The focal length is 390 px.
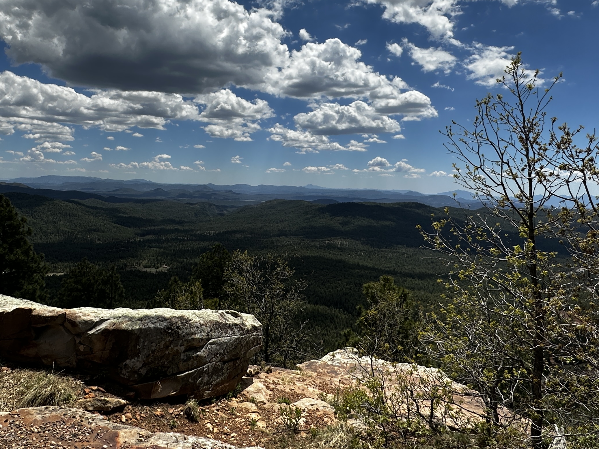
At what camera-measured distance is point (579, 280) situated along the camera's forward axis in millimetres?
8133

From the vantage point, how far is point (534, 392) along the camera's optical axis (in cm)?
943

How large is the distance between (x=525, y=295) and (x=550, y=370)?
4.79 ft

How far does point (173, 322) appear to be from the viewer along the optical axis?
11.6 meters

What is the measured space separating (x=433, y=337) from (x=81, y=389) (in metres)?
8.58

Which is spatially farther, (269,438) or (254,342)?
(254,342)

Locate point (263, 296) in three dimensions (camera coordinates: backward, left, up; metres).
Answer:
(-29.97, 3.06, -4.75)

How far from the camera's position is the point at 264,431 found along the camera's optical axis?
1135 cm

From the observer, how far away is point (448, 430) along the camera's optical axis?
10769 mm

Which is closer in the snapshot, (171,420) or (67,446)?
(67,446)

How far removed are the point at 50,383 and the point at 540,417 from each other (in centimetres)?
1064

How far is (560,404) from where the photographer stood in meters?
9.20

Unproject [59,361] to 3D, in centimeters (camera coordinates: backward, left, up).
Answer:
(-1087, 671, -357)

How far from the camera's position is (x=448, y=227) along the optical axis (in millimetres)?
9327

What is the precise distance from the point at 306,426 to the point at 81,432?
6.19 meters

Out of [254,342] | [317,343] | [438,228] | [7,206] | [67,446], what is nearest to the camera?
[67,446]

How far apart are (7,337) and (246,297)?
1885 cm

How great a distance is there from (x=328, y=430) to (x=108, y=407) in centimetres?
562

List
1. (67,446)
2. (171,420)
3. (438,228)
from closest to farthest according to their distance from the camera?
(67,446), (438,228), (171,420)

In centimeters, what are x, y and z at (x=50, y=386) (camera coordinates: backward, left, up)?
(-956, 608, -372)

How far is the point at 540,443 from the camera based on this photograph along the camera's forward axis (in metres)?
9.79

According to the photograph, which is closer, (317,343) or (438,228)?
(438,228)

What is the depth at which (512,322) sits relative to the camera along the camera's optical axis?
29.4 ft
